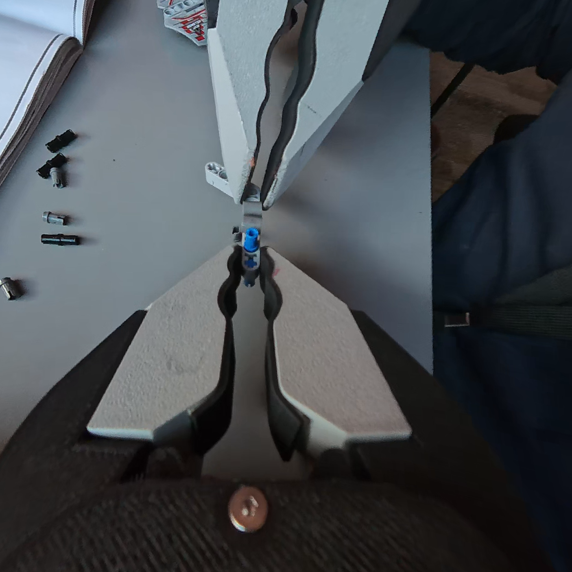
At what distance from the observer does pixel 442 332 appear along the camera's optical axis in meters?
0.23

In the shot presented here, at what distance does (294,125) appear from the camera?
13.1 centimetres

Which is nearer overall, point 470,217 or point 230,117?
point 230,117

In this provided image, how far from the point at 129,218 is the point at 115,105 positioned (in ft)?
0.26

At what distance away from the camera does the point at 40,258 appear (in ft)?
0.48

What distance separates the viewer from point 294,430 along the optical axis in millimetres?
72

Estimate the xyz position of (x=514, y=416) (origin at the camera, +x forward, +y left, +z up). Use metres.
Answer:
(0.189, -0.118, -0.068)

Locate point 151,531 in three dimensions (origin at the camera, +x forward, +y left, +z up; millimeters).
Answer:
(46, 20, -35)

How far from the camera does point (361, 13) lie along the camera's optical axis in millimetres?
123

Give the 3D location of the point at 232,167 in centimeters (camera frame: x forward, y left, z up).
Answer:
(13.7, 2.4, 5.1)

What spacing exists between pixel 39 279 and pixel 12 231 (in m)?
0.03

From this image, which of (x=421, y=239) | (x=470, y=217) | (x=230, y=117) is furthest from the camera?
(x=470, y=217)

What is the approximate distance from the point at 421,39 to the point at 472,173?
115 millimetres

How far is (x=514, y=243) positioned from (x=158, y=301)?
22.0 centimetres

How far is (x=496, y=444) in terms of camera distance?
19.3cm

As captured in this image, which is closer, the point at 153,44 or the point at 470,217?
the point at 153,44

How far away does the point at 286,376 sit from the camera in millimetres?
77

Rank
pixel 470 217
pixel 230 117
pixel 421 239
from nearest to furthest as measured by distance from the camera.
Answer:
pixel 230 117 < pixel 421 239 < pixel 470 217

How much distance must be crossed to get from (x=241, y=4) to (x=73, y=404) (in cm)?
13.6

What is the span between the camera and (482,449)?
0.07 m

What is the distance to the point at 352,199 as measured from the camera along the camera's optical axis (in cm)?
20.4

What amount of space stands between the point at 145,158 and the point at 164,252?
0.06 metres
